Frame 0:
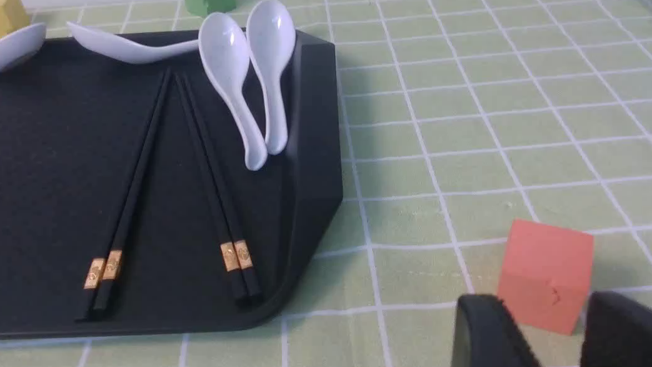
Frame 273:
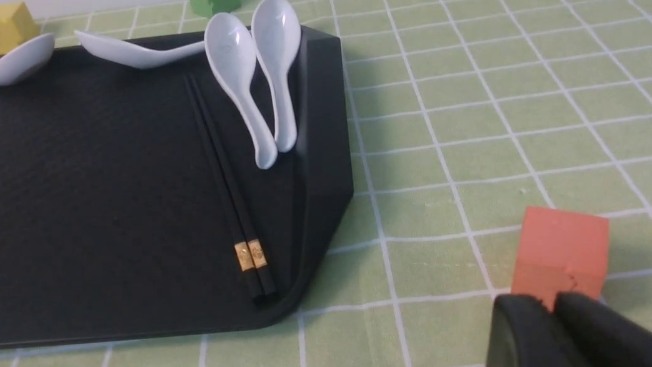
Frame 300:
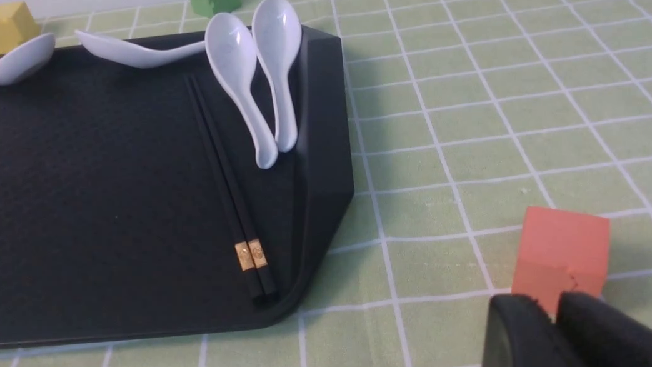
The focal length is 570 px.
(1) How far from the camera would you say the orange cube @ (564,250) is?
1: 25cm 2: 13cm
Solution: 1
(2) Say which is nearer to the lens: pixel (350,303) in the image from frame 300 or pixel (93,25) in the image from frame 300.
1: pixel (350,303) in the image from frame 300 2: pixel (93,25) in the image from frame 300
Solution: 1
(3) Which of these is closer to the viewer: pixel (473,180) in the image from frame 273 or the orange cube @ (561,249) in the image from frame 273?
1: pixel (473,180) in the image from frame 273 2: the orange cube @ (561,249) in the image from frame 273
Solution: 2
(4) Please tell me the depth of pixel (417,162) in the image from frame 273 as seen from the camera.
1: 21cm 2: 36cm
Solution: 2
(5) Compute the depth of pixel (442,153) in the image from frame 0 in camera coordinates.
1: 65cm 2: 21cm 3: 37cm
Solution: 3
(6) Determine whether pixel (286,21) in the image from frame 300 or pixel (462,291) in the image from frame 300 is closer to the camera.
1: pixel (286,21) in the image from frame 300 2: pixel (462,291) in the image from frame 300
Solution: 2
